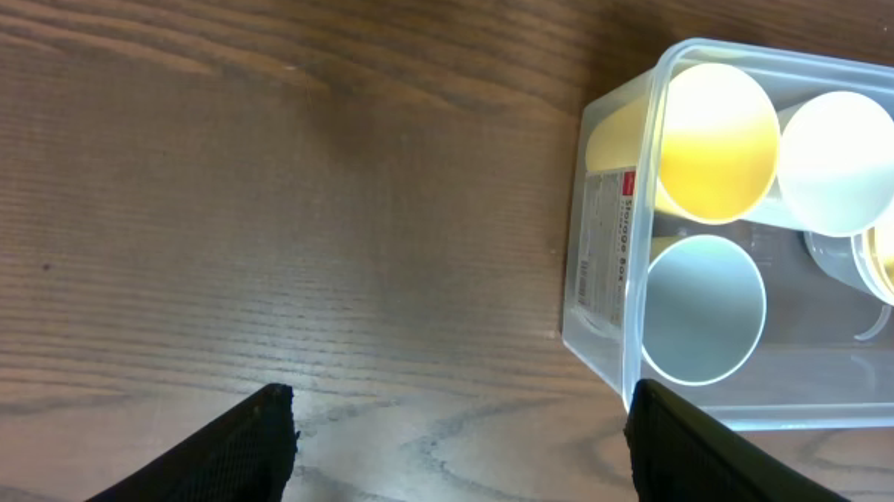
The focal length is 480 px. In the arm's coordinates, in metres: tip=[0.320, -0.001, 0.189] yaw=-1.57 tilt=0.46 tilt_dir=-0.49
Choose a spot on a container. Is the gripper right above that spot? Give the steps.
Container: at (616, 251)
Going straight down, the gripper lands at: (376, 282)
Error right in the picture ≈ 0.104 m
Error up in the picture ≈ 0.025 m
Picture right, in the arm's axes = (cos(yaw), sin(yaw)) = (cos(-1.57), sin(-1.57)) = (0.001, -1.000)
Picture up, in the arm's axes = (-sin(yaw), cos(yaw)) = (1.000, 0.001)
Move = error right × picture right + error up × picture up = 0.104 × (0.001, -1.000) + 0.025 × (1.000, 0.001) = (0.025, -0.104) m
New position = tip + move = (0.320, -0.001) + (0.025, -0.104) = (0.345, -0.105) m
Length of the move = √(0.025² + (-0.104)²) = 0.107 m
Lined up (within 0.02 m)? 0.107 ≥ 0.02, so no
